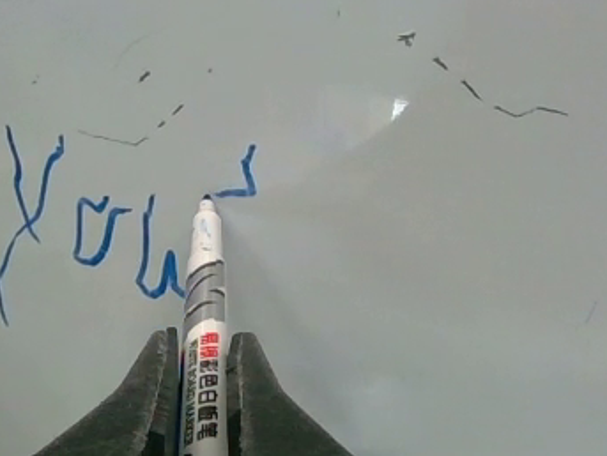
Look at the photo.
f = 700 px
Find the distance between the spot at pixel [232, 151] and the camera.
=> I'd estimate 19.9 centimeters.
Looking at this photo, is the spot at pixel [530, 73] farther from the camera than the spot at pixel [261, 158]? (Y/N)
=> N
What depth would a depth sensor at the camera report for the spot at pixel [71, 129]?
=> The spot at pixel [71, 129] sits about 21.4 centimeters away.
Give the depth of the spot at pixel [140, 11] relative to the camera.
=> 19.4 centimeters.
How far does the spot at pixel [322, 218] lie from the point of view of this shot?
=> Estimated at 19.6 centimeters.
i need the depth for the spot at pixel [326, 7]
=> Maybe 17.7 centimeters.
